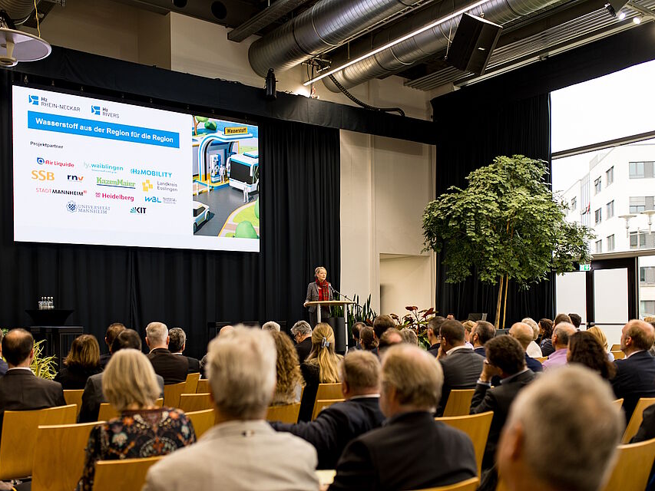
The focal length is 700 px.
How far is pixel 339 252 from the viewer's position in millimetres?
11829

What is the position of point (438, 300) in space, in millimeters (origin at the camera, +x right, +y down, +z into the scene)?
(2018, 1002, 12773)

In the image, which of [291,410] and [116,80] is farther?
[116,80]

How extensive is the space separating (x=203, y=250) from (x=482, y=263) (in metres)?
4.02

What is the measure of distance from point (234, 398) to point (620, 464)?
1.46 m

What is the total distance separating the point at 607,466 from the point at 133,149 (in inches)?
344

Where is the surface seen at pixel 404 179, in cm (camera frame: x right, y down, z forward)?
(143, -124, 1304)

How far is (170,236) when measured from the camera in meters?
9.41

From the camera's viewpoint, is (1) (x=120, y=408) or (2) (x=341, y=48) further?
(2) (x=341, y=48)

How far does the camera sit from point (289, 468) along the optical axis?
1.60 m

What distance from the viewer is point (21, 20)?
8.98 metres

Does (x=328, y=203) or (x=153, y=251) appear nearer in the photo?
(x=153, y=251)

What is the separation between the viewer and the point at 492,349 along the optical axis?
3.38 m

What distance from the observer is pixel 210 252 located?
34.3 feet

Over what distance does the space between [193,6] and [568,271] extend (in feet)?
22.9

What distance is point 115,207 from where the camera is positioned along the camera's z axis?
888cm

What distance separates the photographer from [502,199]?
31.6 feet

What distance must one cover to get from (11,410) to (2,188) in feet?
19.6

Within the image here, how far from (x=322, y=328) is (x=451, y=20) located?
639 cm

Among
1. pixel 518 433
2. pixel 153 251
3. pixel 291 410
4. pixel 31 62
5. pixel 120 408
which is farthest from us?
pixel 153 251

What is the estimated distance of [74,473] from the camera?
2926 mm

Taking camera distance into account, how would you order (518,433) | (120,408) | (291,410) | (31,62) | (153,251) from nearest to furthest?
(518,433) < (120,408) < (291,410) < (31,62) < (153,251)

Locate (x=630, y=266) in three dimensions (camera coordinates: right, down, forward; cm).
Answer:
(464, 32, 1075)
